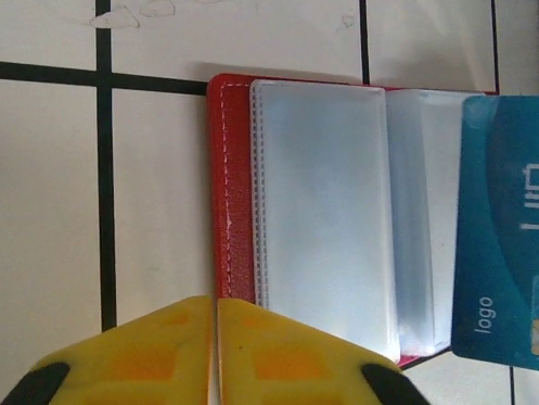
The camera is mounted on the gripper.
If the robot grabbed at the view's centre and missed the blue VIP credit card at pixel (504, 298), which way should the next attempt move, right or left?
Right.
If you stood opposite the camera facing the lens, which side is the blue VIP credit card at pixel (504, 298) on, left or right?
Left.
